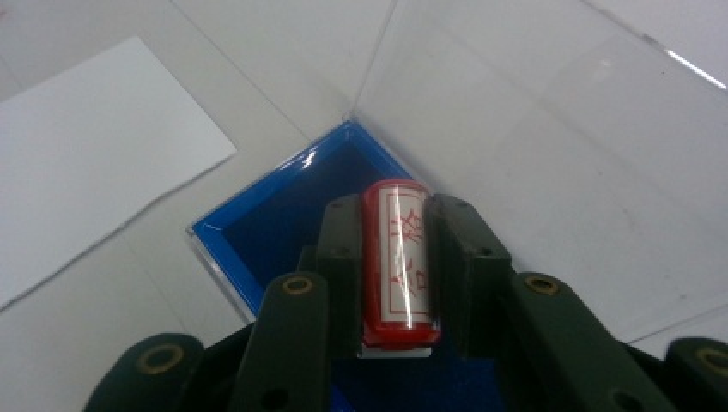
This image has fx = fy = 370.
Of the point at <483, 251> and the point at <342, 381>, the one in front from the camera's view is the point at <483, 251>.
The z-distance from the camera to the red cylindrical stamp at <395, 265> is 87 millimeters.
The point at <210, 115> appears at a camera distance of 188 millimeters.
